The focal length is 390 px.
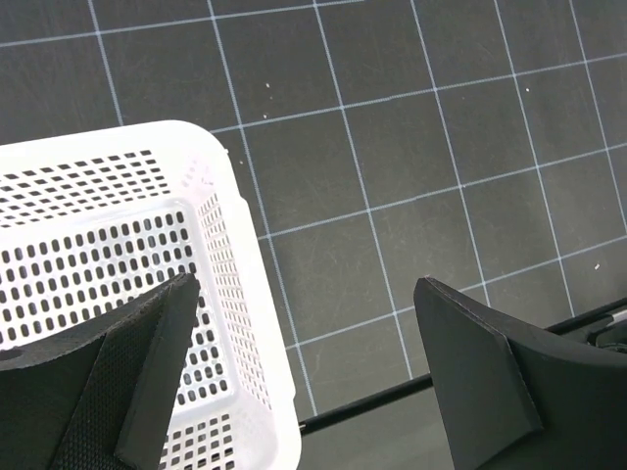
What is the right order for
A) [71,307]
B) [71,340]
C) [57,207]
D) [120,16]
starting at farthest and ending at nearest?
[120,16] → [71,307] → [57,207] → [71,340]

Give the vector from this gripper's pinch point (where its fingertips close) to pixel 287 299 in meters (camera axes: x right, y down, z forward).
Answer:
(-0.022, 0.041, 0.220)

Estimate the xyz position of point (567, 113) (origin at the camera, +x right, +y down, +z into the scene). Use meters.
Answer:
(0.300, -0.147, 0.450)

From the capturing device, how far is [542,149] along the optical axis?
1.443 feet

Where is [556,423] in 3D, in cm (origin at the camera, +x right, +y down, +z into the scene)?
(4.2, 3.2, 6.5)

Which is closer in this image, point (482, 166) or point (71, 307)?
point (71, 307)

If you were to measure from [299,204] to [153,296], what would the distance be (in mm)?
267

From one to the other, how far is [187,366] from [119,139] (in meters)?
0.202

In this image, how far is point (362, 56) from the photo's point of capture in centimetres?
39.7

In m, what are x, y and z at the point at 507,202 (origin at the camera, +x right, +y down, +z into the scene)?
(0.216, -0.039, 0.427)

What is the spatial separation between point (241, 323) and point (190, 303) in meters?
0.161

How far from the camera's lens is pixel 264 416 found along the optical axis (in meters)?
0.287

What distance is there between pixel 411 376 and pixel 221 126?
1.024 feet

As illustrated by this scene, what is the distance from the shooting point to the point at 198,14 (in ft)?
1.191

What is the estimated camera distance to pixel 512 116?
1.422ft

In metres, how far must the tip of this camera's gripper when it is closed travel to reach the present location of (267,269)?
0.222

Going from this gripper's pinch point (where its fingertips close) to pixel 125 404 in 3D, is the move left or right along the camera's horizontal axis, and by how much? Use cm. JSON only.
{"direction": "left", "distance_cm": 4.2}

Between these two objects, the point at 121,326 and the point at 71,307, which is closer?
the point at 121,326

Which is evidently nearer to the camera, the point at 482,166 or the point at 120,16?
the point at 120,16

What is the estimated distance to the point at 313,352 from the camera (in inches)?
14.67

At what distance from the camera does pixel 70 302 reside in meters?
0.326

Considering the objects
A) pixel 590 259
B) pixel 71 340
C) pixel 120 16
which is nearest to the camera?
pixel 71 340

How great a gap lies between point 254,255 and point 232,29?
242 mm

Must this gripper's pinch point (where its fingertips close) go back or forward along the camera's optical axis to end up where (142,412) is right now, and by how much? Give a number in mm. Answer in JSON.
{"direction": "back", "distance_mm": 49}

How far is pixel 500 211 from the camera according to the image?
0.424 m

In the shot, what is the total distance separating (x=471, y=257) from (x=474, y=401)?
0.343m

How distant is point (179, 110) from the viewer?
1.166 ft
